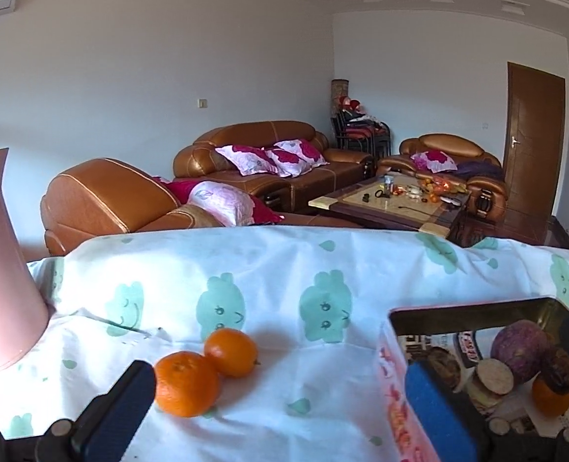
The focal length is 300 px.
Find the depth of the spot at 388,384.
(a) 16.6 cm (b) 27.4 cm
a
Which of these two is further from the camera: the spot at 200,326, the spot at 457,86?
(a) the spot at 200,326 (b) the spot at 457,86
b
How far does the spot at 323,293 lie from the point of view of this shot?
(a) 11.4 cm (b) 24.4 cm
b
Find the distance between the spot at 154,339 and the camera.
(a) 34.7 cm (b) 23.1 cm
b
